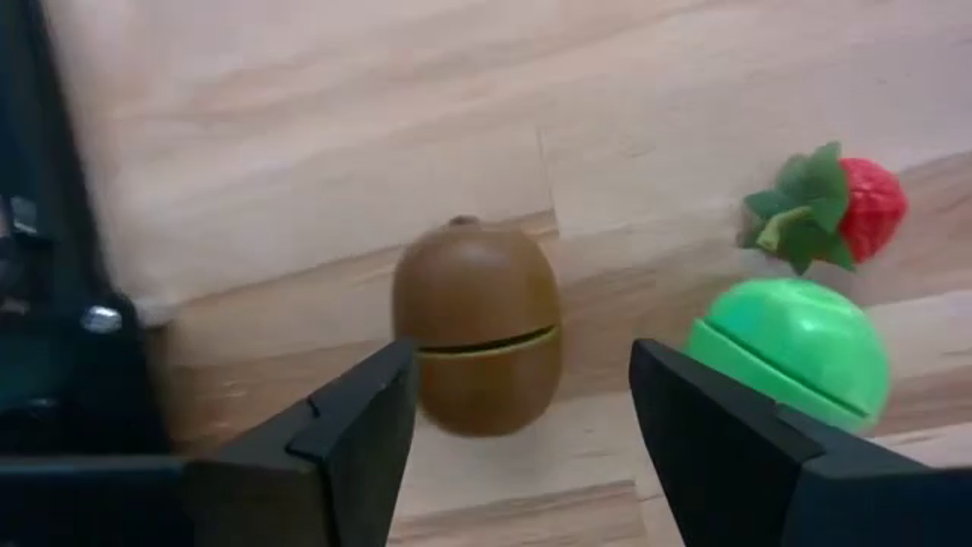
Relative to the jaws, the side-to-side position of the green fruit seen at (x=790, y=348) is 3 in to the right.
Along the gripper's pointing direction, the kiwi seen at (x=477, y=325) lies ahead of the fingertips by 1 in.
The distance between the lens and the green fruit seen at (x=790, y=348) is 5 in.
With respect to the fingers, the kiwi seen at (x=477, y=325) is located on the left.
